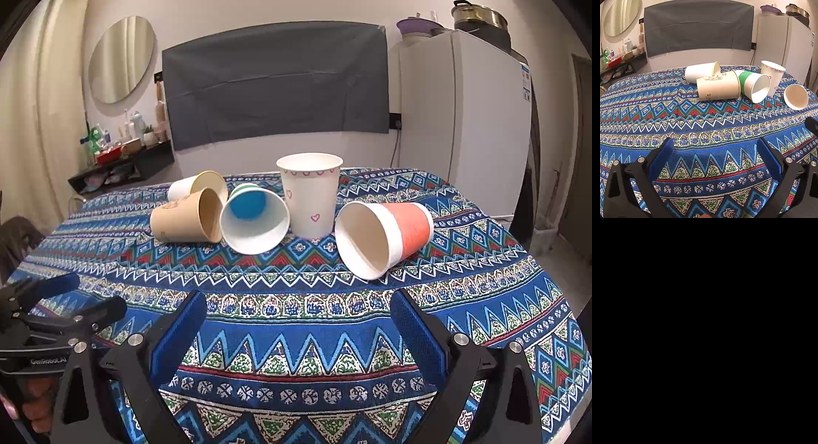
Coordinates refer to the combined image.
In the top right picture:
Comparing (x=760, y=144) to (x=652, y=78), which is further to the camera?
(x=652, y=78)

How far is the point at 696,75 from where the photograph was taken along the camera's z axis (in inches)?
10.54

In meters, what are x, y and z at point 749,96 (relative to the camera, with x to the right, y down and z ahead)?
(0.091, -0.028, 0.219)

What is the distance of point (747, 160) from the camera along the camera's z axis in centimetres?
13.0

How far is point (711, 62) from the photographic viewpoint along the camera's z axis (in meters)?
1.05

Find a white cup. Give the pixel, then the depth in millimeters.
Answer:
(701, 73), 259 millimeters

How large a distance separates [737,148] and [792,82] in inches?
16.61

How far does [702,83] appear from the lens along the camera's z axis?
206 millimetres

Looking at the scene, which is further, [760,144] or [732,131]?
[732,131]

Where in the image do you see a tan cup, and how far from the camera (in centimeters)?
(718, 87), 20.5 centimeters

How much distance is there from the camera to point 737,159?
0.13m

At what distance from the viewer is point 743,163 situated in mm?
127

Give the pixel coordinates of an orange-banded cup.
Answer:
(795,97)

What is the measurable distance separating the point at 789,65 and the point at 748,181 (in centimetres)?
94.9

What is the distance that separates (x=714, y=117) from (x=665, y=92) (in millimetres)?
169

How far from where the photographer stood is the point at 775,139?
153mm

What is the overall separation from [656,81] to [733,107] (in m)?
0.28

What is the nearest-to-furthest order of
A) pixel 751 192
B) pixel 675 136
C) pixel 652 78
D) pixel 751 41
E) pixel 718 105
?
pixel 751 192 < pixel 675 136 < pixel 718 105 < pixel 652 78 < pixel 751 41

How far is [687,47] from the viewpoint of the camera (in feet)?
2.98

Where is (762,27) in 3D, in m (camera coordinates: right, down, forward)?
(0.567, -0.899, 0.757)
